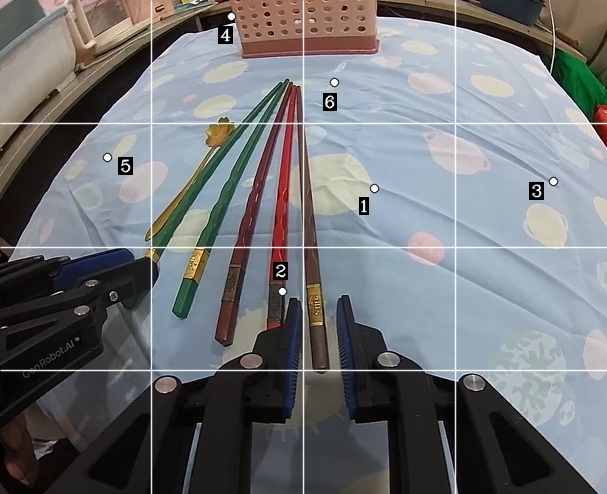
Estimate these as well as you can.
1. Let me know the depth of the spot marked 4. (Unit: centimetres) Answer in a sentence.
Looking through the camera, the spot marked 4 is about 59.2 cm away.
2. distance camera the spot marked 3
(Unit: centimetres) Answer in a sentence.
From the lens, the spot marked 3 is about 14.2 cm away.
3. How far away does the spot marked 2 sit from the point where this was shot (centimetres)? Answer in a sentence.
The spot marked 2 sits 13.3 cm from the camera.
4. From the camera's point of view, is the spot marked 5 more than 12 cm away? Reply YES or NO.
YES.
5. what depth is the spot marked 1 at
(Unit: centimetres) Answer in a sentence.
The spot marked 1 lies at roughly 15.9 cm from the camera.
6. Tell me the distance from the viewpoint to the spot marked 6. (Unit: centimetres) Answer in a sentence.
Judging by eye, the spot marked 6 is 23.5 cm from the camera.
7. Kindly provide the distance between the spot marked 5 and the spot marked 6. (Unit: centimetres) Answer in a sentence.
The straight-line distance between the spot marked 5 and the spot marked 6 is 25.2 cm.
